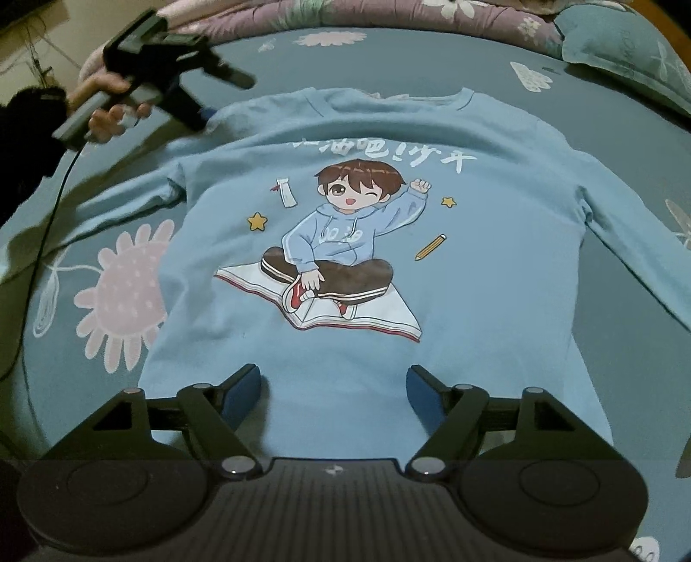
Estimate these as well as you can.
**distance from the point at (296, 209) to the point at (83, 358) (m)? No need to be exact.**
0.20 m.

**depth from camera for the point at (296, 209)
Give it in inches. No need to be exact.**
9 in.

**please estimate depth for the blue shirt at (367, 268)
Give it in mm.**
190 mm.

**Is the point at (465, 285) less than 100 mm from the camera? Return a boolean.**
False

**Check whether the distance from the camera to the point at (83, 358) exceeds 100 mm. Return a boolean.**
True

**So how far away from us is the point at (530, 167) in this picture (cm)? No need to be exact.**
23 cm.

